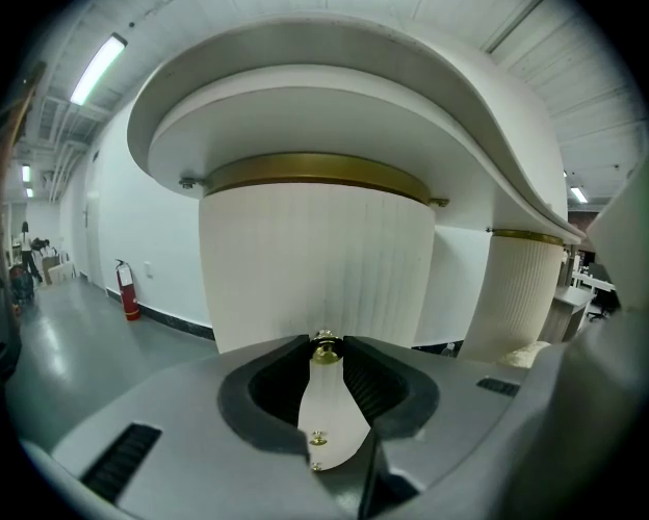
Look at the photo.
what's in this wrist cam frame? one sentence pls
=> A fisheye view past a grey and black gripper shows a white piece with ribbed sides and gold trim, with a white wall, a grey floor and a red fire extinguisher behind it.
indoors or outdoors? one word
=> Indoors
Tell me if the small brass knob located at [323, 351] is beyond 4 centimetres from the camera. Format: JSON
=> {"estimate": true}
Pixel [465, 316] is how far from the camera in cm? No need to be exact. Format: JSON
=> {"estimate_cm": 68}
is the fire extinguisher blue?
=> No, it's red.
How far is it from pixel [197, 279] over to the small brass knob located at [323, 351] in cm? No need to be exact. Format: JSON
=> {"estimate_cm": 94}
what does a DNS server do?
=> It translates domain names into IP addresses.
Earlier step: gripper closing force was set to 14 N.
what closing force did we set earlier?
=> The closing force was set to 14 N.
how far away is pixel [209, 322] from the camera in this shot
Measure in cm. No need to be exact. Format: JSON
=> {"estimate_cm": 77}
